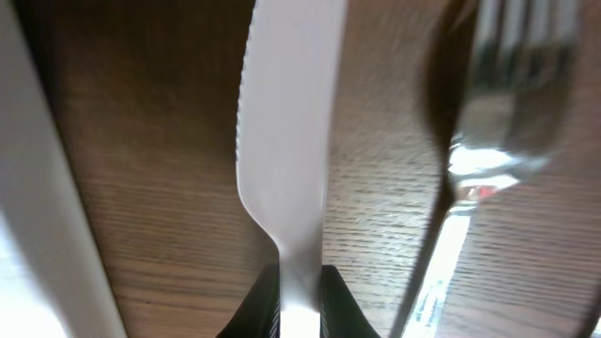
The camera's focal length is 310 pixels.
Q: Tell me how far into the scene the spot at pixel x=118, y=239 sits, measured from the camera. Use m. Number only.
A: 0.130
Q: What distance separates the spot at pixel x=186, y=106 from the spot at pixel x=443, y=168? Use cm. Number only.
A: 9.0
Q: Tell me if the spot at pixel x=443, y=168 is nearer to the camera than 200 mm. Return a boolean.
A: True
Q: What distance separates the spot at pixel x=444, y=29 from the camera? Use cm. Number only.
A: 8.5
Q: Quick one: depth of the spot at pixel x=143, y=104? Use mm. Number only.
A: 101
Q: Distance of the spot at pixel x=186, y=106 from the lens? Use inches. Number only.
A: 4.0
